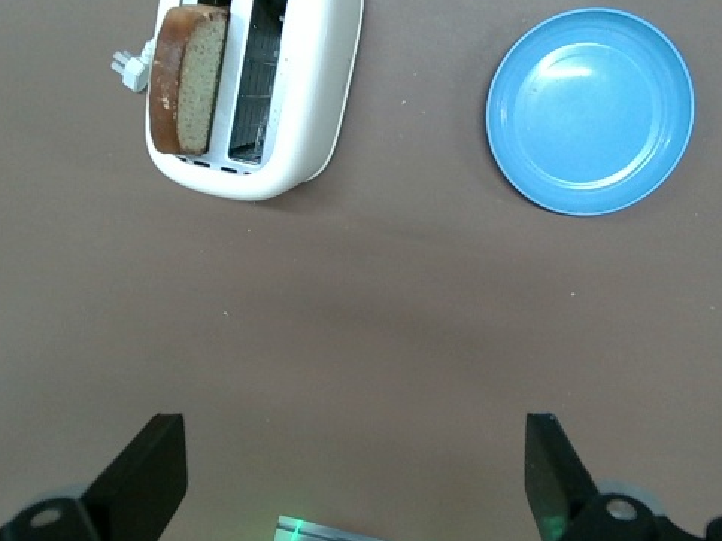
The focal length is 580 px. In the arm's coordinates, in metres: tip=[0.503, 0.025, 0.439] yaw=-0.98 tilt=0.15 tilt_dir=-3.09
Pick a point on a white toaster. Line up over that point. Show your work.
White toaster: pixel (284, 51)
Where the gripper would land: (417, 175)
Error right in the image: about -0.092 m
Error up in the image: about 0.118 m
Image right, in the arm's axes = (cos(yaw), sin(yaw)) = (cos(-0.98), sin(-0.98)) = (0.557, -0.830)
Image up, in the arm's axes = (-sin(yaw), cos(yaw)) = (0.830, 0.557)
Move = error right * image right + error up * image up = -0.092 * (0.557, -0.830) + 0.118 * (0.830, 0.557) = (0.047, 0.142) m
Goal = tip + move = (0.503, 0.025) + (0.047, 0.142) = (0.550, 0.167) m
Length of the move = sqrt(0.047^2 + 0.142^2) = 0.150 m
Lined up to begin with (within 0.02 m)? 0.150 >= 0.02, so no
